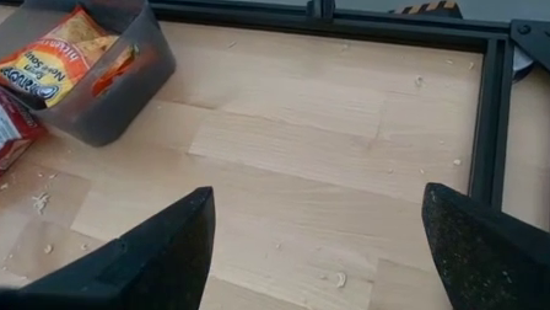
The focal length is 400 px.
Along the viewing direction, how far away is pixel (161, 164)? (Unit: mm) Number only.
367
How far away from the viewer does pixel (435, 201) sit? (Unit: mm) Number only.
98
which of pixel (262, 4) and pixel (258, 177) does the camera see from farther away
pixel (262, 4)
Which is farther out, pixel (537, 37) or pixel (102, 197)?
pixel (102, 197)
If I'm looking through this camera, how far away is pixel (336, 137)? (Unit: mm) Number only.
340
